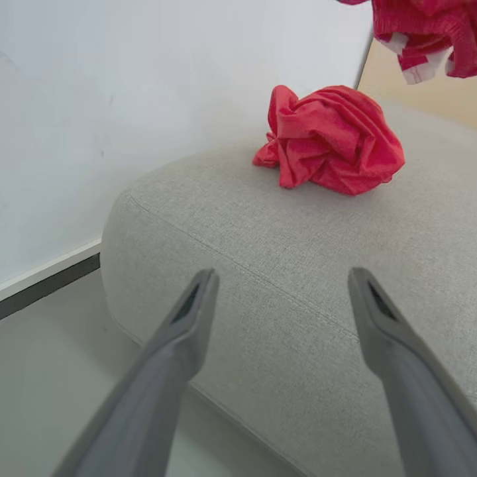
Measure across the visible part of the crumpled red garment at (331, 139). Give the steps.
True size ≈ 12.9 cm
Endpoints: (326, 188), (337, 85)
Apparent size = √((337 - 326)² + (188 - 85)²) = 104 px
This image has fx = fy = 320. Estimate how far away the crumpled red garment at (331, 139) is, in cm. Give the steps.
Distance from the camera = focal length × true size / apparent size = 320 × 12.9 / 104 = 39.7 cm
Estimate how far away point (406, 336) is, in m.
0.08
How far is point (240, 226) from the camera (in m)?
0.37
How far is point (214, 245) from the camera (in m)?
0.36
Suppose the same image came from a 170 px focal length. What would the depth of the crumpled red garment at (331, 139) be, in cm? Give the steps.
Distance from the camera = focal length × true size / apparent size = 170 × 12.9 / 104 = 21.1 cm
